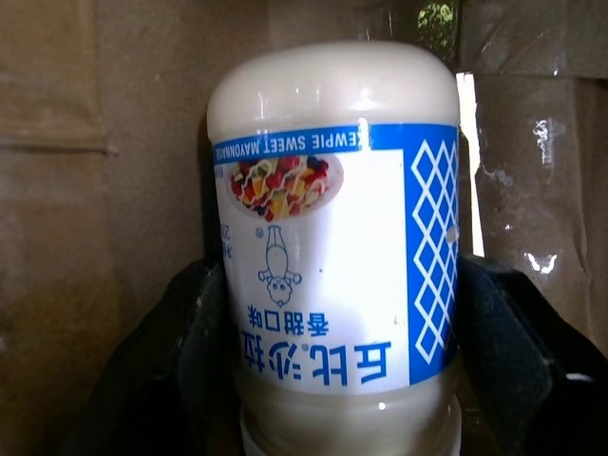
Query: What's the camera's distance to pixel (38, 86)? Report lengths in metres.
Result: I'd say 0.067 m.
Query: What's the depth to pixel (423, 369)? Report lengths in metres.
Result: Depth: 0.076 m.
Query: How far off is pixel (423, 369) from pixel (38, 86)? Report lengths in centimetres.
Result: Somewhere around 9.2 cm.
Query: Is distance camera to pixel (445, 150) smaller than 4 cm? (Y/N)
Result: N
